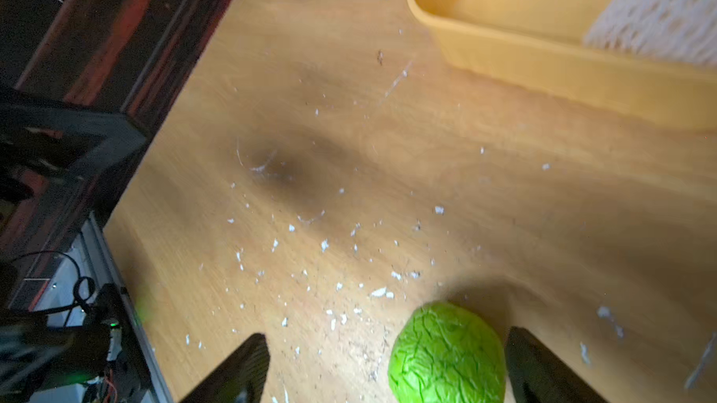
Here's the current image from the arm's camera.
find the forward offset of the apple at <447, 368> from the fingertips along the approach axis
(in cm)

About 2.0 cm, forward only.

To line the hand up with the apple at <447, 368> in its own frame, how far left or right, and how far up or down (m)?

It's 0.032 m right and 0.045 m down in the gripper's frame.

